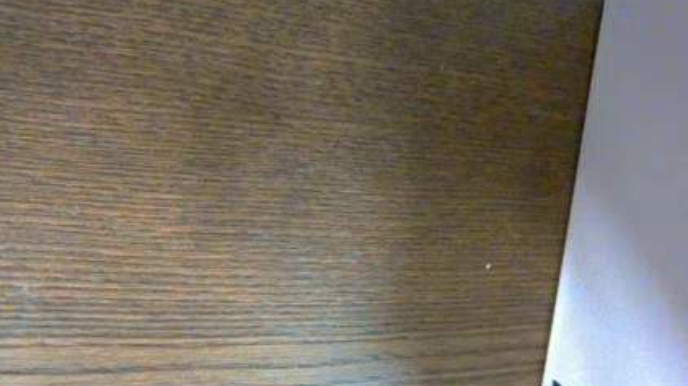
Query: How far into the scene is pixel (x=251, y=196), counting from the camera?
Result: 0.147 m
Query: What's the camera's distance to pixel (x=349, y=124)?
Result: 0.155 m
Query: Out of pixel (x=550, y=207) and pixel (x=186, y=20), which is closer in?
Result: pixel (x=186, y=20)
Query: Pixel (x=556, y=267) or pixel (x=336, y=210), farther from camera?
Result: pixel (x=556, y=267)
Query: Let me know the depth of pixel (x=51, y=219).
Result: 0.131 m
Query: how far between pixel (x=336, y=210) and pixel (x=556, y=267)
Result: 0.076 m
Query: In three-dimensional space, how far apart are pixel (x=186, y=20) and pixel (x=251, y=196)?
Result: 0.050 m
